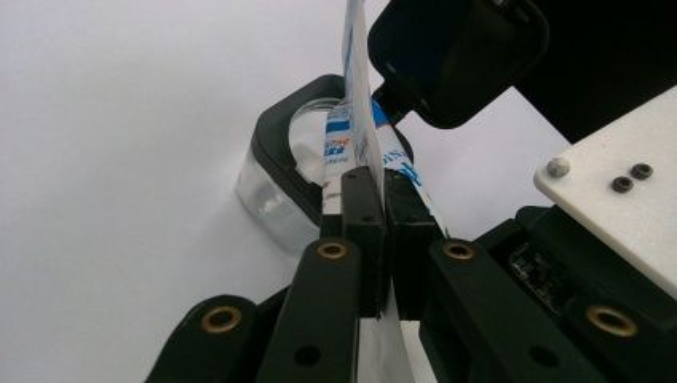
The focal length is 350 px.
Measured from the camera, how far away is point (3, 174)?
18.8 centimetres

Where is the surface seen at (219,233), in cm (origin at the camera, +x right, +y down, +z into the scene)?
(-7.6, 2.7, 22.0)

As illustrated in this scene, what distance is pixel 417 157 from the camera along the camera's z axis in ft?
1.01

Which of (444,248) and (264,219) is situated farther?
(264,219)

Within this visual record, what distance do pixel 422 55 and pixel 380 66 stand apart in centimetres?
2.6

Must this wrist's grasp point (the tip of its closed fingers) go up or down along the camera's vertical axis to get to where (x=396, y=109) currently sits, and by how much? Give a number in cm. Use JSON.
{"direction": "up", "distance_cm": 5.1}

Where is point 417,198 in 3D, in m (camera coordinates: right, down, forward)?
(0.021, 0.002, 0.093)

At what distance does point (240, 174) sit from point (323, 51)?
15.8 centimetres

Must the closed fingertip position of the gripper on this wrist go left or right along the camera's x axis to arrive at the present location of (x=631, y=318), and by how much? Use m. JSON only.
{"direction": "right", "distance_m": 0.039}

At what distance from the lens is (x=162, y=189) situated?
0.22 m

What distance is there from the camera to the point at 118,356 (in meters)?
0.18

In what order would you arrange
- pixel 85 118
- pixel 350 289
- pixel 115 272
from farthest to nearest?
pixel 85 118 > pixel 115 272 > pixel 350 289

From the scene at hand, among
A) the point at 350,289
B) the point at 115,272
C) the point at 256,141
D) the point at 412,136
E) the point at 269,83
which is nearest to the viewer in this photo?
the point at 350,289

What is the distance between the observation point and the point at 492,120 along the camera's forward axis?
0.37 metres

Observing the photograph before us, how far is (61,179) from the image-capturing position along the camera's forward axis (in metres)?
0.20

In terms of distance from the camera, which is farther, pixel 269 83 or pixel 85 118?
pixel 269 83

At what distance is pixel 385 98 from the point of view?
8.06 inches

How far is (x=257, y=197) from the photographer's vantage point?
20.3 cm

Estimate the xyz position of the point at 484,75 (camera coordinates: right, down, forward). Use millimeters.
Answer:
(72, -57, 170)

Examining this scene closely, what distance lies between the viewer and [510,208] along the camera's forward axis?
329 mm

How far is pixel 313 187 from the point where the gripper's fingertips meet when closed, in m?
0.06

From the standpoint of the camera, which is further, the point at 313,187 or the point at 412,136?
the point at 412,136

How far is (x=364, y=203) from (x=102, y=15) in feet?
0.88

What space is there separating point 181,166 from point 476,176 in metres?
0.26

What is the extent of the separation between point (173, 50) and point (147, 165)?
96mm

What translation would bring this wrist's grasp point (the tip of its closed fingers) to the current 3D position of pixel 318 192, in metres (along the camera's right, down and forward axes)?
(-0.019, -0.002, 0.053)
